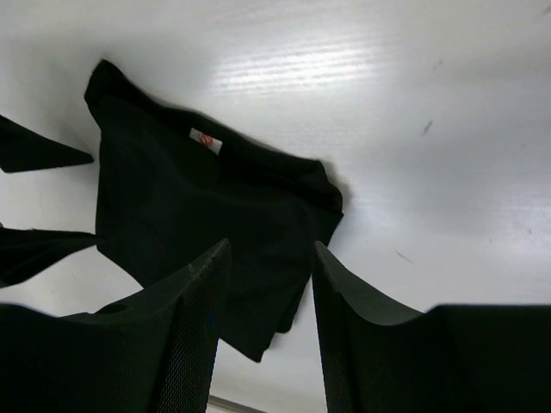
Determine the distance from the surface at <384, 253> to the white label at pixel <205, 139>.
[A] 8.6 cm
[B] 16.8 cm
B
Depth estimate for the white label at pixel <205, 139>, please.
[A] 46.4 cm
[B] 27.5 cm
B
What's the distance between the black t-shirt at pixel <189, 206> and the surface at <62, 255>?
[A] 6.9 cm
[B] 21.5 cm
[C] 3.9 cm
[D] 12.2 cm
D
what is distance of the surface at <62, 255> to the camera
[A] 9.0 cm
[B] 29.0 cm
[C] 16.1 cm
B
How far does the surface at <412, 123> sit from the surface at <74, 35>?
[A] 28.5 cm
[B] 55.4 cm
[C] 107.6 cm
A
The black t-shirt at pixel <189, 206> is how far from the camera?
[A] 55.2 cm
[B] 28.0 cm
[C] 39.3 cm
B
